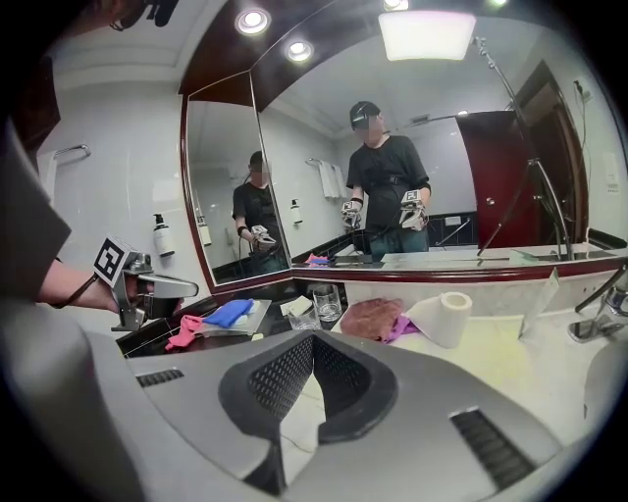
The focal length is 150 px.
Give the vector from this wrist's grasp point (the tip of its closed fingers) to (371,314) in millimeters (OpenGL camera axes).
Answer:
(152, -105, -254)

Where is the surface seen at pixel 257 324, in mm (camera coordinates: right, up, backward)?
(-186, -221, -425)

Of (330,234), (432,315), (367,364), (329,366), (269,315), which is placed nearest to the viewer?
(367,364)

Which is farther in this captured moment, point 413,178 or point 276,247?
point 413,178

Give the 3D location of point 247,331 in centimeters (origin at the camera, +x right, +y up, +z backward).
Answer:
(-20.5, -23.2, -39.0)

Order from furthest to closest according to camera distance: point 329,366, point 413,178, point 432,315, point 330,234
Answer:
point 330,234, point 413,178, point 432,315, point 329,366

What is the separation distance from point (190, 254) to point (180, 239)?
77 millimetres

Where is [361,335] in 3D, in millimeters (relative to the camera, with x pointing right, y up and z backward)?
(103, -185, -302)

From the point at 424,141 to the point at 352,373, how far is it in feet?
8.809

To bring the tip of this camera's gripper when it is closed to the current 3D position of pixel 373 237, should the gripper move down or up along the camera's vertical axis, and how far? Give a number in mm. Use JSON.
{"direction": "up", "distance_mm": 171}

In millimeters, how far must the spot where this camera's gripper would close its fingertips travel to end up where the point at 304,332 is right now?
8

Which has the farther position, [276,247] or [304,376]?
[276,247]

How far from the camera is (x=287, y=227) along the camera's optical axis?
98.1 cm

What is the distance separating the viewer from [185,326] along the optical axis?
1.362 feet

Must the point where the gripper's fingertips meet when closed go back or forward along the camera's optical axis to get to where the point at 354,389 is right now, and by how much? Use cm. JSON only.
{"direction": "back", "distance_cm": 4.5}

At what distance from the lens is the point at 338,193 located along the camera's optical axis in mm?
1445

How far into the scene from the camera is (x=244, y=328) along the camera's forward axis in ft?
1.306

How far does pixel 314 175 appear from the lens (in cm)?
124.4

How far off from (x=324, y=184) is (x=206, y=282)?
122.6cm

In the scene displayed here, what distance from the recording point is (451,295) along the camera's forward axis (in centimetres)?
23.4

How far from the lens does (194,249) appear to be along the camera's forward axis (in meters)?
0.535

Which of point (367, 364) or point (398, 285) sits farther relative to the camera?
point (398, 285)

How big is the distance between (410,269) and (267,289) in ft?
1.751

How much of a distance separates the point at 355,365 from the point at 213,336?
585 millimetres

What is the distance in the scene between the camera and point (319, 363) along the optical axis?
0.093 metres

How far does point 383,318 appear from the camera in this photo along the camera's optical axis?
0.316 meters

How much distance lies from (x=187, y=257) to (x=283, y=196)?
0.681 metres
